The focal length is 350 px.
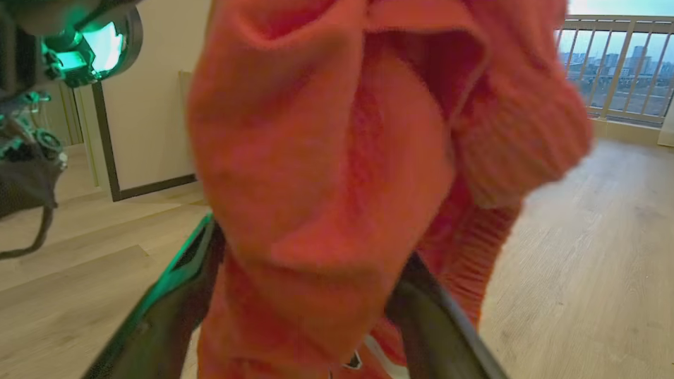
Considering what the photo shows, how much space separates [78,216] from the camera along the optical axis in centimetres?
115.0

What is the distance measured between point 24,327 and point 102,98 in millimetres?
788

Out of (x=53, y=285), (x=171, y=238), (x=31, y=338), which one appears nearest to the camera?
(x=31, y=338)

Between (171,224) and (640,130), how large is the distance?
11.289 feet

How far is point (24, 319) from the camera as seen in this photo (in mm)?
729

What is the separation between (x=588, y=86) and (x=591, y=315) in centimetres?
283.5

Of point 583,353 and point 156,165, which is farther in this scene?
point 156,165

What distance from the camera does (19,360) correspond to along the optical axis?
2.095 feet

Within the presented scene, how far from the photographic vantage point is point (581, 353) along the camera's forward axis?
85.3 cm

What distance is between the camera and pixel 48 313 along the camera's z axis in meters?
0.757

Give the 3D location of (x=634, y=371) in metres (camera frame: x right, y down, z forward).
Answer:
(0.625, 0.383, 0.816)

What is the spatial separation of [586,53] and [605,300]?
112.44 inches

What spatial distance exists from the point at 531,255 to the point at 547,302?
0.814 feet

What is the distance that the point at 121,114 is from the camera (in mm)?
1229

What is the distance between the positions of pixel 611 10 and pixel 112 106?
11.916 ft

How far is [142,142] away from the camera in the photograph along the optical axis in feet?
4.340

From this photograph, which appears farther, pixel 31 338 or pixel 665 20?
pixel 665 20

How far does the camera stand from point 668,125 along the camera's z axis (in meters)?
2.830

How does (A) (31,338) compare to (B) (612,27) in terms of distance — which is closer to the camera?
(A) (31,338)

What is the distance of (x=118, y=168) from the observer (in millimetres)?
1291

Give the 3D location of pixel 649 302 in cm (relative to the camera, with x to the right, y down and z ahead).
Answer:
(84.8, 30.6, 105.1)

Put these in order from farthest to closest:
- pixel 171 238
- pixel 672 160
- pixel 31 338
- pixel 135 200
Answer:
pixel 672 160 > pixel 135 200 > pixel 171 238 > pixel 31 338

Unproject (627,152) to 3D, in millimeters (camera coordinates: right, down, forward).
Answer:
(1985, -257, 2595)
